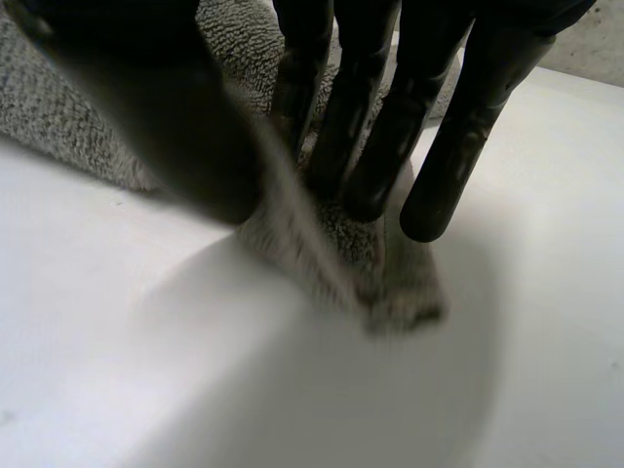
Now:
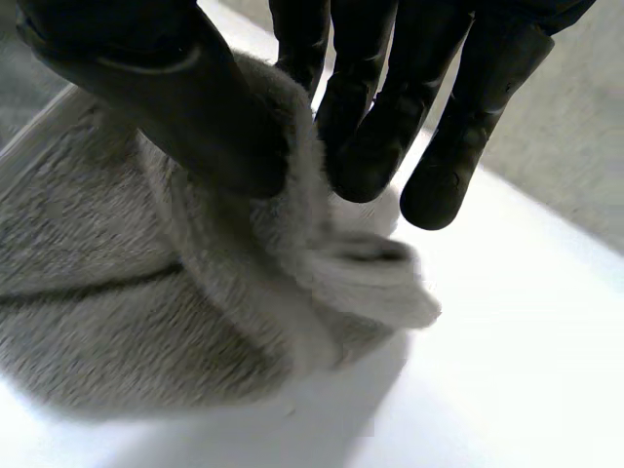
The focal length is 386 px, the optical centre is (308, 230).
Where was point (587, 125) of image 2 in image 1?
out of view
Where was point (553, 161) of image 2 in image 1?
out of view
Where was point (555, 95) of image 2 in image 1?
out of view
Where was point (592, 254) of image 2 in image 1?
out of view
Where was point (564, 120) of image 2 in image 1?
out of view
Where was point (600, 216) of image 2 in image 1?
out of view
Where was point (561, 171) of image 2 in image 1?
out of view
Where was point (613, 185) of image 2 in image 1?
out of view
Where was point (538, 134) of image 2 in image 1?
out of view
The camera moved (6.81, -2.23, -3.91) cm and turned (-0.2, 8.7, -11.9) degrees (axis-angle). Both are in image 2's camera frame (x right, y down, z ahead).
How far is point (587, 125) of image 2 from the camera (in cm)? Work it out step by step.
Same point in image 1: out of view, so can't triangulate
Estimated depth ≈ 52.2 cm
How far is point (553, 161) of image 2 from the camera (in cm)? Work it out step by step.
Same point in image 1: out of view, so can't triangulate
Estimated depth ≈ 55.6 cm
